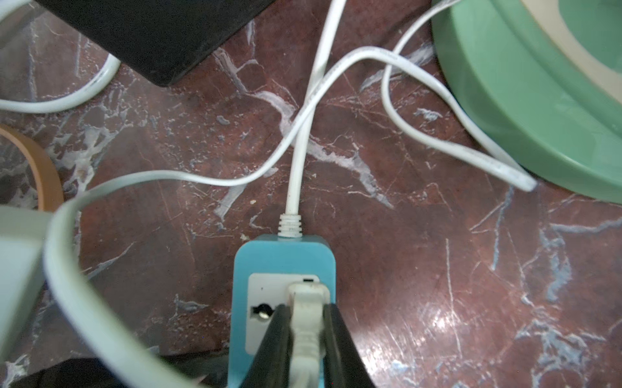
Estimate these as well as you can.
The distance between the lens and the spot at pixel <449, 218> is 5 inches.
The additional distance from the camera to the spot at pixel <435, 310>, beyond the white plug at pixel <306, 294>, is 1 inch.
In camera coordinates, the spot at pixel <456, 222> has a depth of 5 inches.
